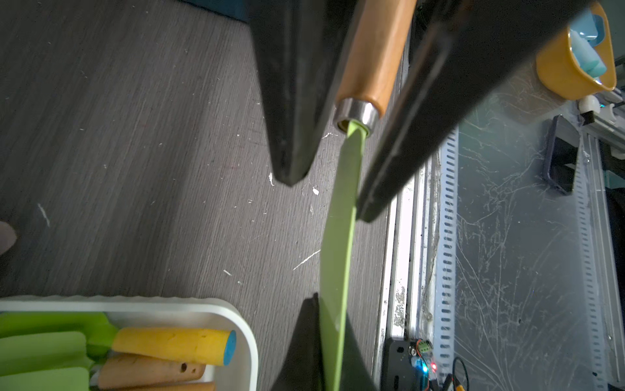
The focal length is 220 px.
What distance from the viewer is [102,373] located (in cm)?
17.8

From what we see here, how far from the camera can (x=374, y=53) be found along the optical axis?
0.08m

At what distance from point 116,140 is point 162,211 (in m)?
0.09

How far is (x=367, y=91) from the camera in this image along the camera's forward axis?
81mm

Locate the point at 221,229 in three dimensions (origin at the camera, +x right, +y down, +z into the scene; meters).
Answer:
(-0.110, 0.045, 0.249)

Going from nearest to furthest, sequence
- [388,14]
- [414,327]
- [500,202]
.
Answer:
[388,14] → [414,327] → [500,202]

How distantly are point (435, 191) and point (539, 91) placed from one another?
39.7 cm

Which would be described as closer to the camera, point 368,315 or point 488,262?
point 368,315

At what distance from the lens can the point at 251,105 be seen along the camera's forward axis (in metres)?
0.28

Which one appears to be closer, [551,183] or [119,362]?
[119,362]

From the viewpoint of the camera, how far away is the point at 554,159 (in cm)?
45.2

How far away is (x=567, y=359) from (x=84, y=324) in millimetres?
687

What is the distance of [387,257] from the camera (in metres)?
0.31

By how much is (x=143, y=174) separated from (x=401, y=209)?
1.086ft

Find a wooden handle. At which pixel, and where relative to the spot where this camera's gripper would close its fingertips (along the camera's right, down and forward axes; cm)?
(375, 57), offset (2.2, -9.7, -1.2)

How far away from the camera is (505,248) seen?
38.0cm

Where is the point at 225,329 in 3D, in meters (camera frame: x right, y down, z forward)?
(-0.087, 0.125, 0.205)

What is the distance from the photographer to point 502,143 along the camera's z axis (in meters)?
0.42
